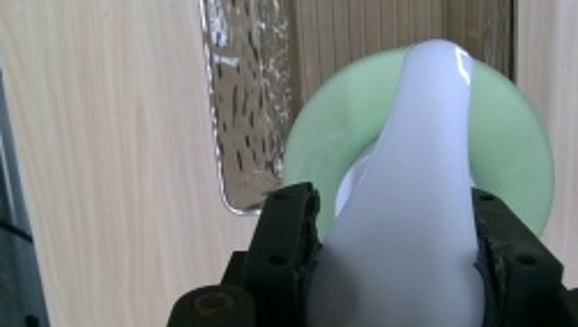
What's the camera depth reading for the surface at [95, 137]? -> 396 millimetres
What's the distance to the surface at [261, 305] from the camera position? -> 78 millimetres
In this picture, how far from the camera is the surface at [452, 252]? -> 84 millimetres
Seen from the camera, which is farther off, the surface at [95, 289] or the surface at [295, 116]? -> The surface at [95, 289]
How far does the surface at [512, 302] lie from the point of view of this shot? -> 73 millimetres
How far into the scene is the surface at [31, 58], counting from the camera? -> 397 millimetres
